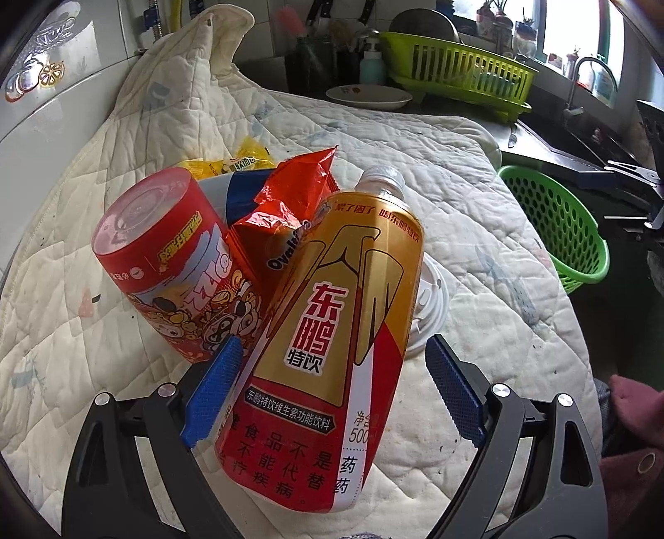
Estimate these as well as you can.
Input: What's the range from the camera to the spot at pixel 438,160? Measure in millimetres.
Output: 300 millimeters
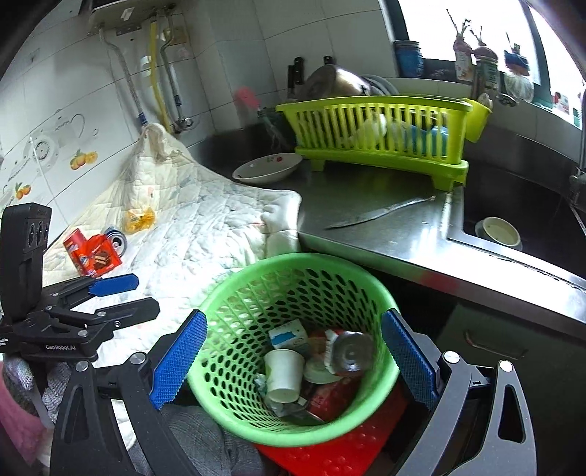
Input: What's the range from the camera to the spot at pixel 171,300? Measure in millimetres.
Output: 278 millimeters
